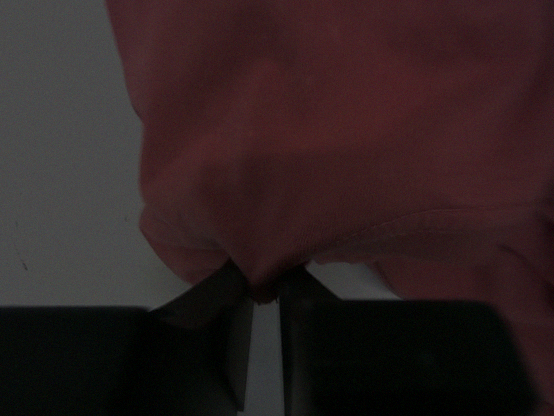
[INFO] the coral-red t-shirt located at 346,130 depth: 12.2 cm.
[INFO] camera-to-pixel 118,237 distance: 24.2 cm.
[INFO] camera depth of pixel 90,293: 24.8 cm.
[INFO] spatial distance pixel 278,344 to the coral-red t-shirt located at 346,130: 15.7 cm.
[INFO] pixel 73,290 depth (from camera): 25.0 cm.
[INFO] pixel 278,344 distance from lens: 22.3 cm.
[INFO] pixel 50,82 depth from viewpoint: 24.7 cm.
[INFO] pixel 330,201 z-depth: 10.9 cm.
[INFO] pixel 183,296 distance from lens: 8.9 cm.
